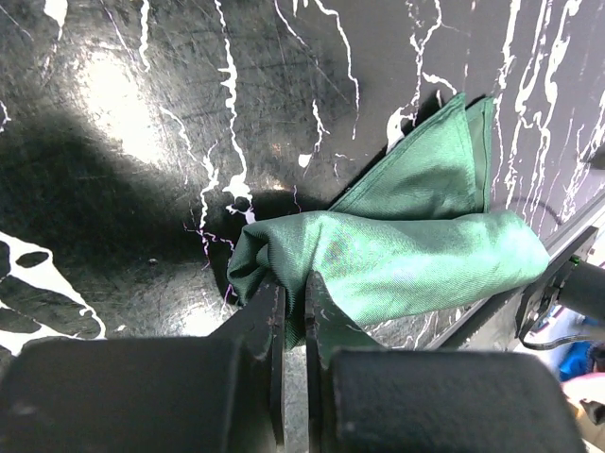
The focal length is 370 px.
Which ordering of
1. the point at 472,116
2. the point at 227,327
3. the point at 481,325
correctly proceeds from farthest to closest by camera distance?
the point at 481,325 → the point at 472,116 → the point at 227,327

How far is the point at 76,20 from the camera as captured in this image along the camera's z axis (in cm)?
9.0

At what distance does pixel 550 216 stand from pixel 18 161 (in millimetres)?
440

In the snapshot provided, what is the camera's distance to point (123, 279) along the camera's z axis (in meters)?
0.121

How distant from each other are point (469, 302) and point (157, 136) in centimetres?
19.5

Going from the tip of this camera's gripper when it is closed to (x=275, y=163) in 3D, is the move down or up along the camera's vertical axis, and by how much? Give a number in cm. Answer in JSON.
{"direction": "up", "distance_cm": 4.5}

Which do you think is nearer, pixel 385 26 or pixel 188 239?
pixel 188 239

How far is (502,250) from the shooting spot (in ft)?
0.732

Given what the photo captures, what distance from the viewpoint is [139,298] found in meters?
0.127

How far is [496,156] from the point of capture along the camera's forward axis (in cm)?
25.6

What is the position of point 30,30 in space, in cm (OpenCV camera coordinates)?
(-6.4, -4.7, 8.5)

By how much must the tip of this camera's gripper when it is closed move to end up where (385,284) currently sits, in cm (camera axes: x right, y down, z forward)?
(3.9, 0.6, 2.1)

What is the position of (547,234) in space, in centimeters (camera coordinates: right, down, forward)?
(26.7, 0.5, 39.9)

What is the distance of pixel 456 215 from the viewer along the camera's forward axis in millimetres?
239

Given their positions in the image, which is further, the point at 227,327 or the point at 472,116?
the point at 472,116

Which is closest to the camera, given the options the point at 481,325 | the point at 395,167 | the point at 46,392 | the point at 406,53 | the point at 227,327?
the point at 46,392

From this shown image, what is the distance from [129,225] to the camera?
0.116 metres

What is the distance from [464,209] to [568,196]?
23.9 centimetres

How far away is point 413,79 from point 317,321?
0.133 metres

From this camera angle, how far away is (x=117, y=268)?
119 millimetres

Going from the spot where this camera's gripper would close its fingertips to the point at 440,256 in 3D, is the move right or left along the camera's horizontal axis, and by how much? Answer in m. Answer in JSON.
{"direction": "right", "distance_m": 0.071}

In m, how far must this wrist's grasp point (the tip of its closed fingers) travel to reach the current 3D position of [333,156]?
0.054

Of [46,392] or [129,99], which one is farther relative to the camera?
[129,99]

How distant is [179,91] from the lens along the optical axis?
0.111 meters

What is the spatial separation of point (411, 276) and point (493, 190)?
0.465 feet

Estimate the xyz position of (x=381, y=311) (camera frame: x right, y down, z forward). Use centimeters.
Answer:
(3.8, 4.0, 17.9)
